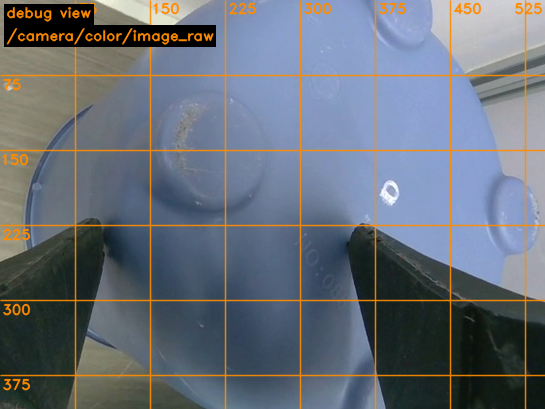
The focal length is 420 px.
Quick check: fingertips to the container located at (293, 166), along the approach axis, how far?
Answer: 0.4 inches.
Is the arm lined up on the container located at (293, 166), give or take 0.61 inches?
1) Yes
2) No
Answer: 2) No
